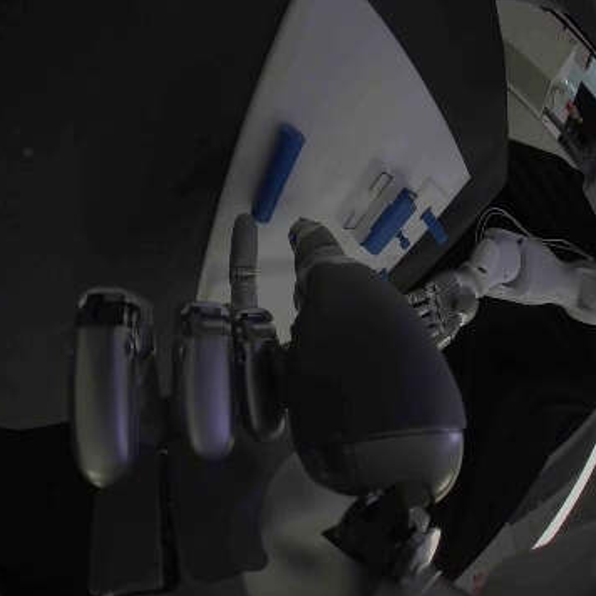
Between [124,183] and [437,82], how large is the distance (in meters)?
0.224

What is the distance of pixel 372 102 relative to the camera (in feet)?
0.396

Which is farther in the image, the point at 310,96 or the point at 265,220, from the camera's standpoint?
the point at 265,220

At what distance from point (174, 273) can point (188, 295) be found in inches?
1.12

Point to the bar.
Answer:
[280,173]

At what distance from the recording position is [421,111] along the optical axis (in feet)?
0.472

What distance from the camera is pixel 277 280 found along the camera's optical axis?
0.223m

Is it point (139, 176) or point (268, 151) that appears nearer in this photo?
point (139, 176)

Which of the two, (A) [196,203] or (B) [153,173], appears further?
(A) [196,203]

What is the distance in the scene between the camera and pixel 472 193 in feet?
1.219

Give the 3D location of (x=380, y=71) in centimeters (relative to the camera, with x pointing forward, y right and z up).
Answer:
(10.4, 5.3, 10.9)

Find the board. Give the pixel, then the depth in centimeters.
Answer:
[374,81], 10.9 centimeters

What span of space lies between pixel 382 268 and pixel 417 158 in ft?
0.636

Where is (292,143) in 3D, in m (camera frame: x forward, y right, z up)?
(0.104, -0.002, 0.063)

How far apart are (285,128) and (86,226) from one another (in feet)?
0.398

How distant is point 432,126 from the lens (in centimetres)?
16.3

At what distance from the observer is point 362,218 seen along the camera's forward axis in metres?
0.199

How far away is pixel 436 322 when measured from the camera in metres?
0.374

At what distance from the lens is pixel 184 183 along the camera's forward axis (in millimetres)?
109
